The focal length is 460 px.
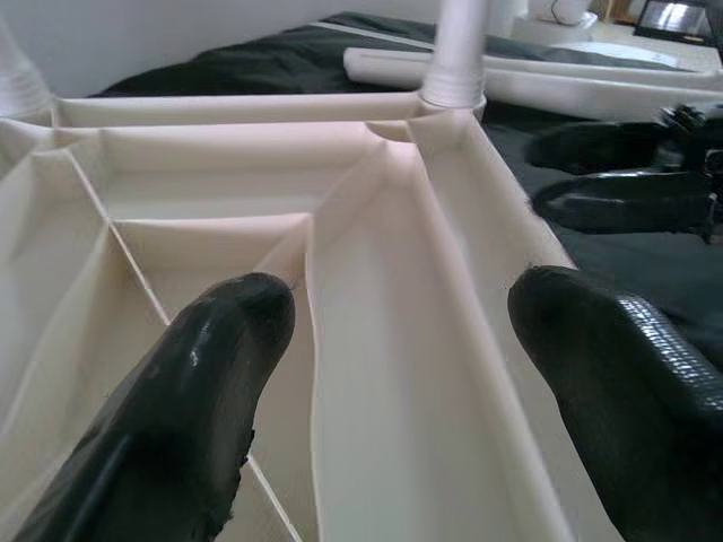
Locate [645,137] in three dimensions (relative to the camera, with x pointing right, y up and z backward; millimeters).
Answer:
(156, 75, -256)

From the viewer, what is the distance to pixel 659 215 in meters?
0.221

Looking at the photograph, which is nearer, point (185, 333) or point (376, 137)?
point (185, 333)

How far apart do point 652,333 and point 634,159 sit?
23.9 centimetres

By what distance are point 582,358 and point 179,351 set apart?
6.4 cm

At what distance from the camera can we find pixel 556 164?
0.274m

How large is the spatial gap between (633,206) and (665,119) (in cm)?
7.7

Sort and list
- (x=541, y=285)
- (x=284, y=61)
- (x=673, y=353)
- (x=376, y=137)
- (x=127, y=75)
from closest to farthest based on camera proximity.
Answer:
(x=673, y=353) → (x=541, y=285) → (x=376, y=137) → (x=127, y=75) → (x=284, y=61)

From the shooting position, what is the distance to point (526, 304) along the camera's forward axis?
3.59 inches

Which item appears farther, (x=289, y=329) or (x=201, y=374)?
(x=289, y=329)

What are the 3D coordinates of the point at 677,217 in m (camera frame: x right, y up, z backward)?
(0.151, 0.026, -0.221)

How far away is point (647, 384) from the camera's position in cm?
6.4

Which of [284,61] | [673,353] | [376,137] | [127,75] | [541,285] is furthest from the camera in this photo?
[284,61]

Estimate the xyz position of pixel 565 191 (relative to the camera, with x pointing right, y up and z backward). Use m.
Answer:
(0.099, 0.039, -0.227)

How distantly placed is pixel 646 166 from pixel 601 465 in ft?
0.773

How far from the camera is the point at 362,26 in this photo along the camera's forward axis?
82.3cm

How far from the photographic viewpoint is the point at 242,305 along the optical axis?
0.259 feet

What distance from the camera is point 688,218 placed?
0.221 m

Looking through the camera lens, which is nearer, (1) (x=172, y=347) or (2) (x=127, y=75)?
(1) (x=172, y=347)

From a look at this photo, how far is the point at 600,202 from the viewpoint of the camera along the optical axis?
22.3 cm

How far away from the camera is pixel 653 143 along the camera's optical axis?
256 millimetres
